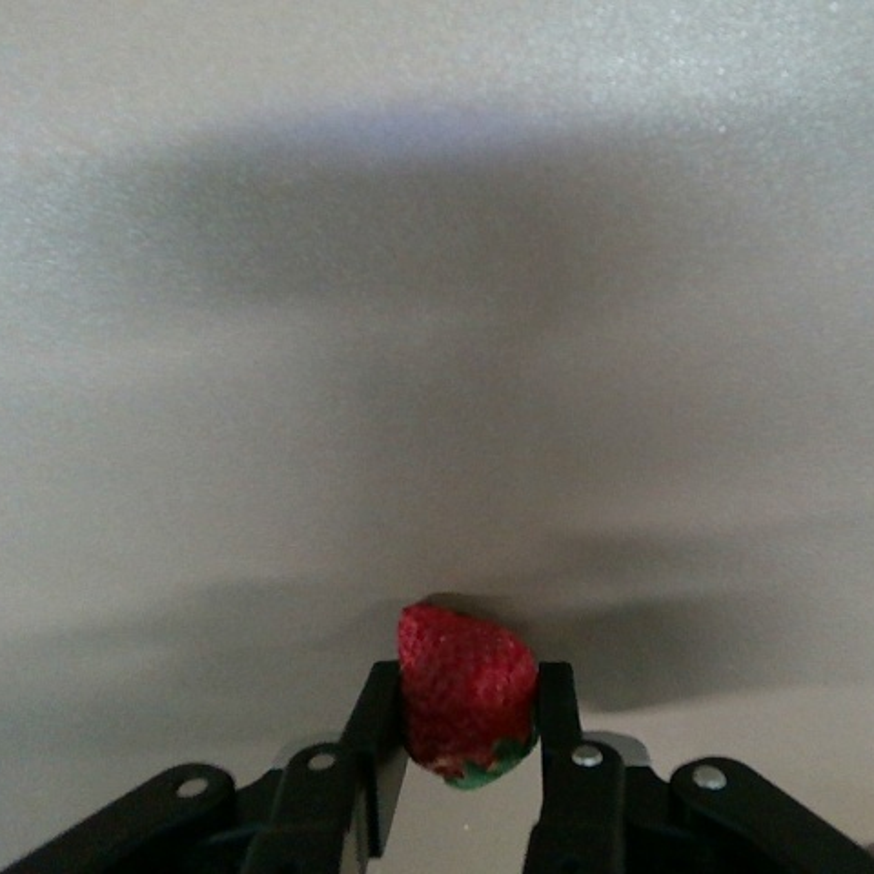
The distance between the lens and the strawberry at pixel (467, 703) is 14 centimetres.
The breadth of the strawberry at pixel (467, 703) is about 3 centimetres.
